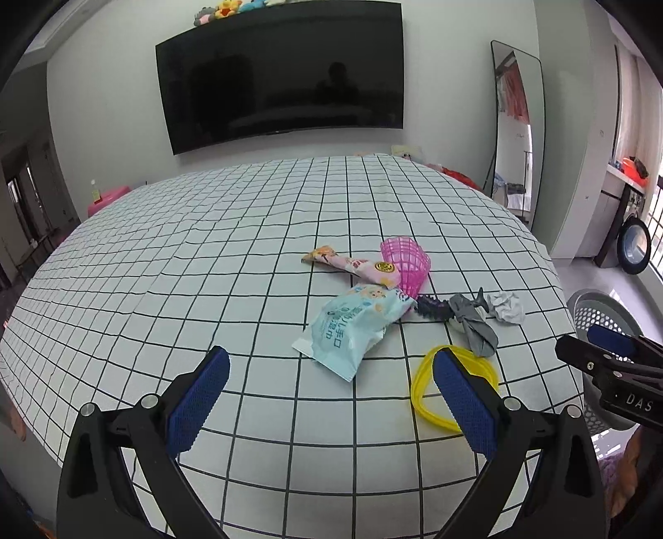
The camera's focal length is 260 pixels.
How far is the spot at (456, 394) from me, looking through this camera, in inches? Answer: ~3 inches
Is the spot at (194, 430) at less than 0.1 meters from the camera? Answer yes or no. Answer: Yes
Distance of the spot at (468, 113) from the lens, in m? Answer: ~1.13 meters
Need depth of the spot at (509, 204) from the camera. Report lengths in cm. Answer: ~133 centimeters
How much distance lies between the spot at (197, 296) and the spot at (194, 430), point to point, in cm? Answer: ~24 centimeters
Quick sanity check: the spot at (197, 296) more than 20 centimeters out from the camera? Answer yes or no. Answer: Yes
